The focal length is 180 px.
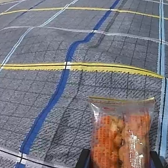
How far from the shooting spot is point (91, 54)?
21.2 centimetres

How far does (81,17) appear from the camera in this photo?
32.3cm

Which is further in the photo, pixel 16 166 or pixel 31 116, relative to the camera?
pixel 31 116

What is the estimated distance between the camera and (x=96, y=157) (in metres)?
0.105

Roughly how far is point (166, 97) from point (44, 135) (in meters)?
0.111

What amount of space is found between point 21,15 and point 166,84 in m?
0.371

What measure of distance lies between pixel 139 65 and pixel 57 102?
0.335 ft

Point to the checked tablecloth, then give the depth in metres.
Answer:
(6, 111), 0.169 metres

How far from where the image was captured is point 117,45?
23.4cm

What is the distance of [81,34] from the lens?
0.267 m

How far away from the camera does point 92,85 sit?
0.586 ft

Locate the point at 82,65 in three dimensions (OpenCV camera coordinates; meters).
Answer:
(-0.002, -0.022, 0.202)

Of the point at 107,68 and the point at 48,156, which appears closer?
the point at 48,156

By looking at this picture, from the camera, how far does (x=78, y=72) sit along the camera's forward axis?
19.6 centimetres

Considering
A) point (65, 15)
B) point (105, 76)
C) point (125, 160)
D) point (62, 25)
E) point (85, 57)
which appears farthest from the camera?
point (65, 15)

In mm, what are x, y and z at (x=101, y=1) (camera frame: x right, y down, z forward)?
(34, -199, 393)

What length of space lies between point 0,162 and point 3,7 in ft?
1.715

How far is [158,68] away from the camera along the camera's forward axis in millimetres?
193
